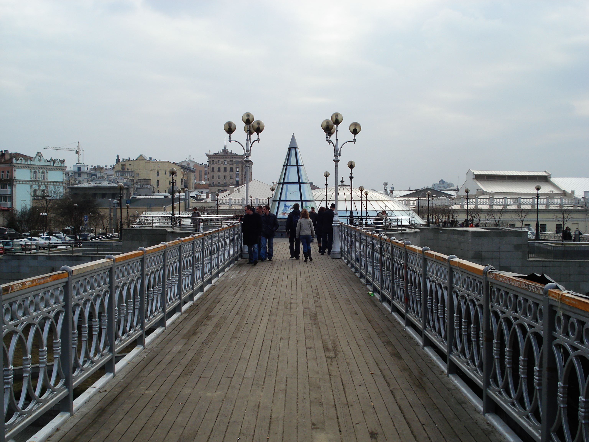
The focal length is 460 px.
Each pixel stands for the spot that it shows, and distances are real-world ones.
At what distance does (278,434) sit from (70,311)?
183 cm

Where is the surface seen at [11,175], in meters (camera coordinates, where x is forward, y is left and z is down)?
(72.38, 44.54, -7.20)

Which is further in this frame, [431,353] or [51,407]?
[431,353]

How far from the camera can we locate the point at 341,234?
16.2 meters

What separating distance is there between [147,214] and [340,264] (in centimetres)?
3926

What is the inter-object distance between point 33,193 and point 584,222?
79900mm

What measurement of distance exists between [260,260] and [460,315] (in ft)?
32.9

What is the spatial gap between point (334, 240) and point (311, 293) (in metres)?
6.75

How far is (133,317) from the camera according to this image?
5.06m

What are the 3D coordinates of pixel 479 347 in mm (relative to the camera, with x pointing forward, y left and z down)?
(3861, -1557, 1062)

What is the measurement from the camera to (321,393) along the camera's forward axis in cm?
412

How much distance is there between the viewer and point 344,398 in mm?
4016

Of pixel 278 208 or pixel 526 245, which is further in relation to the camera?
pixel 278 208

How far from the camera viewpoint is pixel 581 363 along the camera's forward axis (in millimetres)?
2588

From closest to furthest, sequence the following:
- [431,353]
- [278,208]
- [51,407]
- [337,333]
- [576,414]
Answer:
[576,414], [51,407], [431,353], [337,333], [278,208]

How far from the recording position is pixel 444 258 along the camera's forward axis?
452cm

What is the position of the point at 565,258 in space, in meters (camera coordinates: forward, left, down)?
(23.78, -14.03, 1.96)

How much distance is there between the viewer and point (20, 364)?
52.0 ft

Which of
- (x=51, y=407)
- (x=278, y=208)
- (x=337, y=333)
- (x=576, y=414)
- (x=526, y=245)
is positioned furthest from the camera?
(x=278, y=208)

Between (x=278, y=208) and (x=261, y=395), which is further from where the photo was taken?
(x=278, y=208)

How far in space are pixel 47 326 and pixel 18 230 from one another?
5470 centimetres

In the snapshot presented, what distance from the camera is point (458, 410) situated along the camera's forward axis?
12.4 feet

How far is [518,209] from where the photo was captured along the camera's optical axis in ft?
200
